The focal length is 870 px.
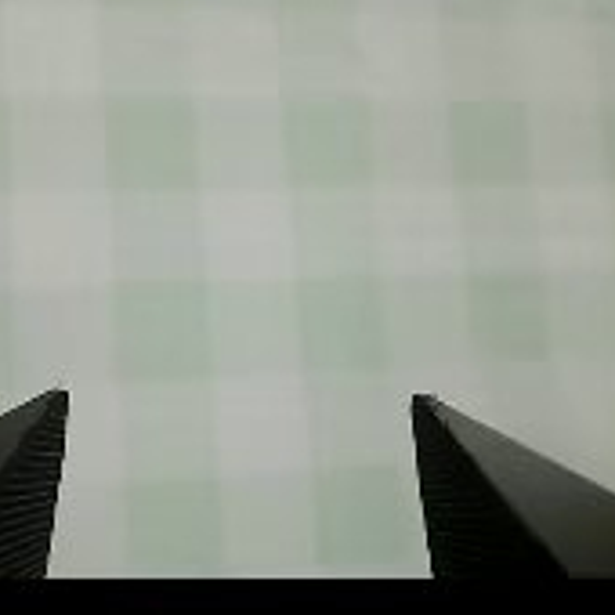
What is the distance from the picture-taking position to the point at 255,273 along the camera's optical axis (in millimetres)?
367

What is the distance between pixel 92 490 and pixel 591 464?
222mm

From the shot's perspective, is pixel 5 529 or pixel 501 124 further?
pixel 501 124

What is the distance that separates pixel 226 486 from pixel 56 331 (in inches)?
3.69

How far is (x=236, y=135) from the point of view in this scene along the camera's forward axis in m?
0.37

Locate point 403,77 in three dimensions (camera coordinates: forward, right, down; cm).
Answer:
(39.3, 4.3, -10.4)

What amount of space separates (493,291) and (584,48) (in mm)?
127

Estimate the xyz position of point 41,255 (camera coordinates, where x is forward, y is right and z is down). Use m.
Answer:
(0.344, -0.107, -0.021)

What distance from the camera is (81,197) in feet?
1.15

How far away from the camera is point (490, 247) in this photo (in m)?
0.40

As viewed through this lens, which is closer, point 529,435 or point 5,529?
point 5,529

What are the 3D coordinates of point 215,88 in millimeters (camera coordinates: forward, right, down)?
(369, -39, -94)

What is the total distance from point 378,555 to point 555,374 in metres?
0.12

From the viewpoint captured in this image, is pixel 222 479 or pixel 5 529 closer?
pixel 5 529

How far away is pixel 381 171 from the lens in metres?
0.39

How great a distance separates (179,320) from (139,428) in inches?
1.85

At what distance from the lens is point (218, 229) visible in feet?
1.19

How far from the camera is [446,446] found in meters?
0.11

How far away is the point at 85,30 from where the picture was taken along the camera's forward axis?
0.35 metres

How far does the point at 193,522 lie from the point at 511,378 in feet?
0.51

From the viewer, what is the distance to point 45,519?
111mm
